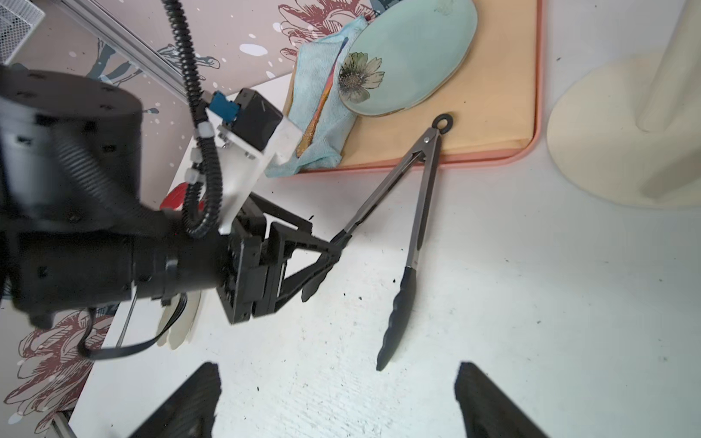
Could you estimate how much farther pixel (132,396) is from the camera than pixel (675,119)? 22.2 cm.
Which is farther out, pixel (618,64) or pixel (422,47)? Pixel (422,47).
What's the depth of pixel (241,281) in this frame? 19.2 cm.
How far from the camera would you say pixel (644,28) is? 28.0 cm.
Give me the direct distance from pixel (644,28) to pixel (241,281). 41.2 cm.
